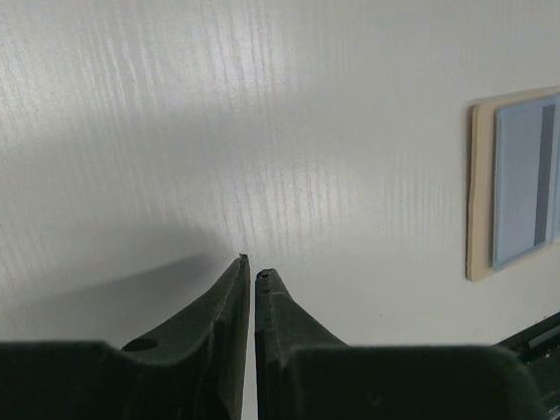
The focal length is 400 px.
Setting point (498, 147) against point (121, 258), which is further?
point (498, 147)

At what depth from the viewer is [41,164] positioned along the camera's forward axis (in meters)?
0.131

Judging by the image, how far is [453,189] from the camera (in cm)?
22.0

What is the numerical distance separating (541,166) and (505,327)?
110 mm

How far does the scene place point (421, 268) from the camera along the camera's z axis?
0.220 meters

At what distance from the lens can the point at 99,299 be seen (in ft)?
0.478

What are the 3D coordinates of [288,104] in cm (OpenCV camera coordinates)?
(0.3, -4.4, 16.7)

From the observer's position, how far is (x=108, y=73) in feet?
0.444

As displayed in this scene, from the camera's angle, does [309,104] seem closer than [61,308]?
No

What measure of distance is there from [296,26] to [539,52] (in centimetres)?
15.7

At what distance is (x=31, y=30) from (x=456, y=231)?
0.218 metres

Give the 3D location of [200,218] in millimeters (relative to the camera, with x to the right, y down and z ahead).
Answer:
(-32, 3, 159)

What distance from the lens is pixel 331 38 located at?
17.1cm

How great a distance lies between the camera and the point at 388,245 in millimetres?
206

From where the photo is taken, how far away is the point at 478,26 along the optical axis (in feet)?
0.678

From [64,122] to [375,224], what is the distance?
143 mm

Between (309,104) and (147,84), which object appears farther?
(309,104)
